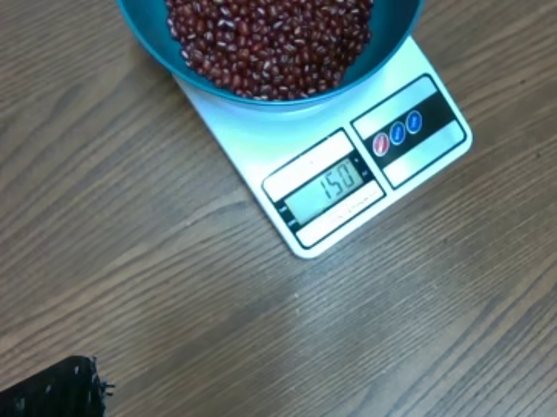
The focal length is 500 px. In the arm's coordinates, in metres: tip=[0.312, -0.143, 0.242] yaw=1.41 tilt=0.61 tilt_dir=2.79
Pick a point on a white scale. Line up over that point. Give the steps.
White scale: pixel (335, 157)
Where the gripper would land: (295, 309)
Offset right in the image: about 0.023 m
Offset up in the image: about 0.102 m
Image right, in the arm's axes = (cos(yaw), sin(yaw)) = (cos(1.41), sin(1.41)) = (0.160, 0.987)
Image up, in the arm's axes = (-sin(yaw), cos(yaw)) = (-0.987, 0.160)
Move = offset right * image right + offset up * image up = 0.023 * (0.160, 0.987) + 0.102 * (-0.987, 0.160) = (-0.097, 0.039) m
Target = tip + move = (0.312, -0.143) + (-0.097, 0.039) = (0.215, -0.104) m
Distance to move = sqrt((-0.097)^2 + 0.039^2) = 0.105 m
Lined up already (within 0.02 m)? 0.105 >= 0.02, so no
